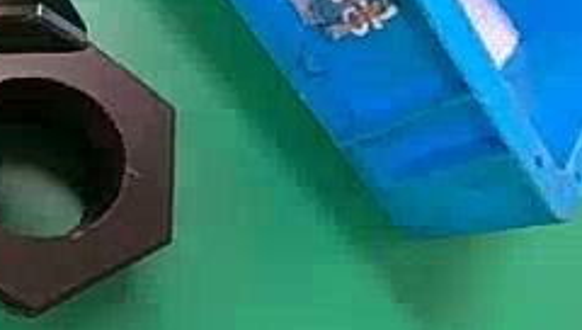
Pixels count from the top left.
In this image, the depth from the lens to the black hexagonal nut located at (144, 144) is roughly 18.8 cm.
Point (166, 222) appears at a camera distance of 18.5 cm.
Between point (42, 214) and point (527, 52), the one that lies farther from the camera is point (527, 52).
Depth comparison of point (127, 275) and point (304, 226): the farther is point (304, 226).
